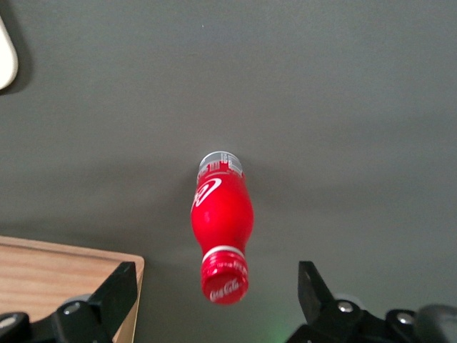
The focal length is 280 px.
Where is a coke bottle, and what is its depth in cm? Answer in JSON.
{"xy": [221, 229], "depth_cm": 18.9}
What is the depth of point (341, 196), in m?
0.352
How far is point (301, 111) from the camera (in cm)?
31.3
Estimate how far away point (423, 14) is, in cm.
28.8
